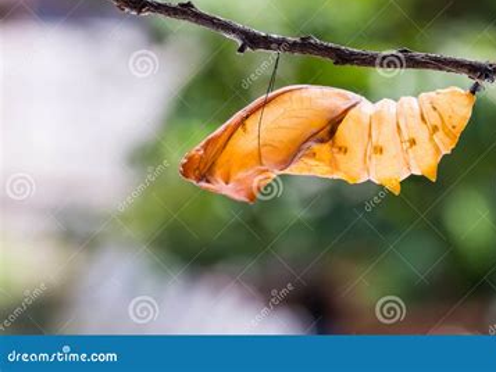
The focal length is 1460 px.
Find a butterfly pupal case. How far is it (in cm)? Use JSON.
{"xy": [328, 140], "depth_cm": 15.6}
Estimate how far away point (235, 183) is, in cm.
15.4
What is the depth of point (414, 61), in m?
0.141
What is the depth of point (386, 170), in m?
0.157
